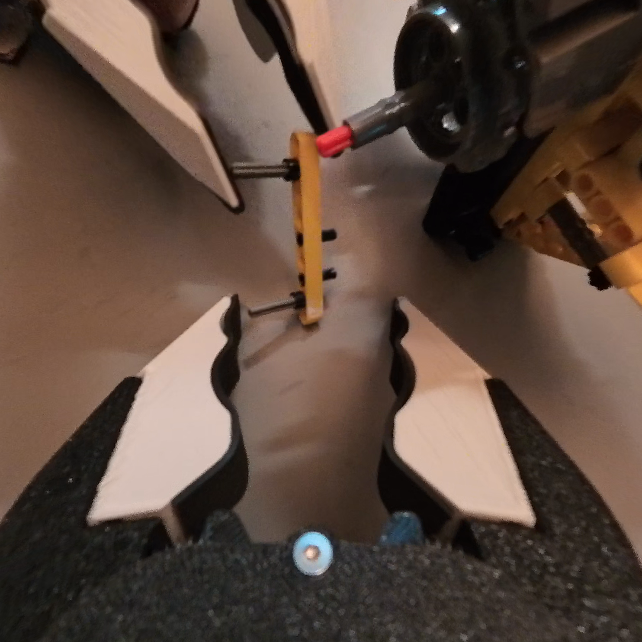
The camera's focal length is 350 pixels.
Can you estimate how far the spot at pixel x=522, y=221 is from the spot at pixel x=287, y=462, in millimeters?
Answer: Approx. 139 mm.
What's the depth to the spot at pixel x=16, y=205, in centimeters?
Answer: Approx. 17.2 cm.
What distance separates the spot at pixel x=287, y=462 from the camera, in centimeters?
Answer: Approx. 14.0 cm.
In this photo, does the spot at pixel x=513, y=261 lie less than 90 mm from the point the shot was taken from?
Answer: No.
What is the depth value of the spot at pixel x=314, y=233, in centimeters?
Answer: Approx. 12.8 cm.
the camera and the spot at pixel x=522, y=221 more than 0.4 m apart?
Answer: No.
